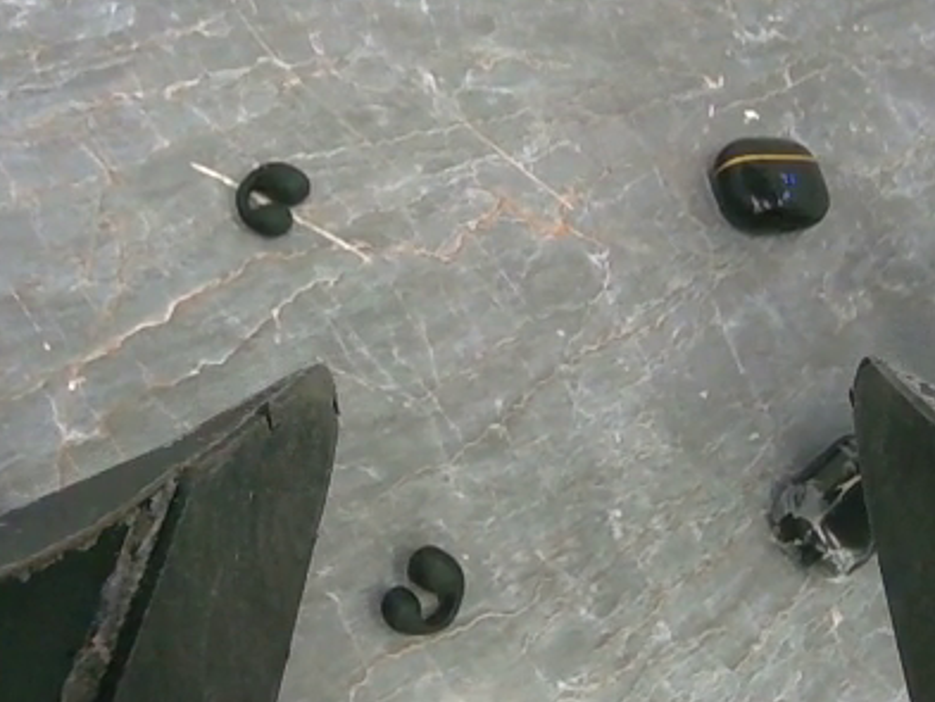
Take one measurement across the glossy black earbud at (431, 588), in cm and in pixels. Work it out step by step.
True size ≈ 2.6 cm
Opposite edges: (402, 632), (453, 557)
Size in the image = √((453 − 402)² + (632 − 557)²) = 91 px
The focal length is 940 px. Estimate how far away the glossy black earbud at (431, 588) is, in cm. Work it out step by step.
Distance from the camera = focal length × true size ÷ size in the image = 940 × 2.6 ÷ 91 = 26.9 cm
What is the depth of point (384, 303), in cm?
33.0
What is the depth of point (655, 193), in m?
0.407
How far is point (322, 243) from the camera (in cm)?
33.1
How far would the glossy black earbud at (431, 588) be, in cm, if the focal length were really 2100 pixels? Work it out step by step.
Distance from the camera = focal length × true size ÷ size in the image = 2100 × 2.6 ÷ 91 = 60.0 cm
